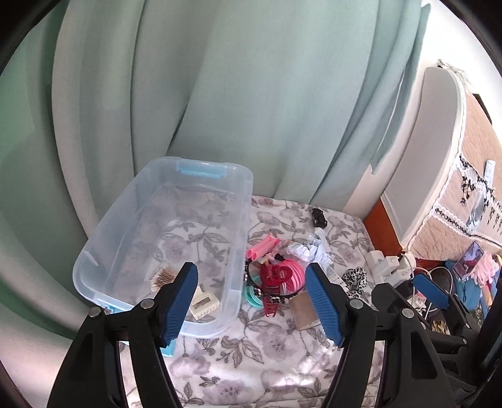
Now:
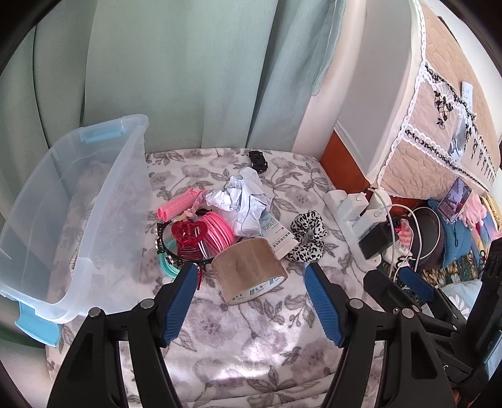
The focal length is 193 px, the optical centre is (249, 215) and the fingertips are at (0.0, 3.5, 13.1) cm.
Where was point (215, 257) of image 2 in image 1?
[294, 295]
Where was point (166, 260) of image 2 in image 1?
[252, 292]
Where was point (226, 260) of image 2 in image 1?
[306, 298]
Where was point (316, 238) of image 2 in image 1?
[359, 288]
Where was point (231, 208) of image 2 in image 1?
[308, 259]
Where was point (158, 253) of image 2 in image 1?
[246, 285]
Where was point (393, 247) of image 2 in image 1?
[411, 300]
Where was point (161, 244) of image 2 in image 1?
[247, 278]
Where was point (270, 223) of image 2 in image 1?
[330, 273]
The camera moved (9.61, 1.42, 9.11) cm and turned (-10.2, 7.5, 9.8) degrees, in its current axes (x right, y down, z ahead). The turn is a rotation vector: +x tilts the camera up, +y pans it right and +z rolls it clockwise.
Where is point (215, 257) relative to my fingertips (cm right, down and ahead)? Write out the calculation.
In image 1: (294, 295)
Lens distortion: too large to triangulate
Depth by eye ≈ 22.5 cm
Right of the camera ≈ -4.1 cm
Down from the camera ≈ 5.1 cm
From the fingertips = (right, down, depth) - fingertips = (-4.1, 5.1, 22.5) - (0.0, 3.5, 13.1) = (-4.1, 1.6, 9.4) cm
Is that point where the fingertips would close? no
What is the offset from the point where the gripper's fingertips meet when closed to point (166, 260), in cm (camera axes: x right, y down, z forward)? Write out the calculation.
In image 1: (252, 292)
Lens distortion: too large to triangulate
Depth by eye ≈ 25.3 cm
Right of the camera ≈ -11.9 cm
Down from the camera ≈ 6.5 cm
From the fingertips = (right, down, depth) - fingertips = (-11.9, 6.5, 25.3) - (0.0, 3.5, 13.1) = (-11.9, 3.0, 12.2) cm
Is that point where the fingertips would close? no
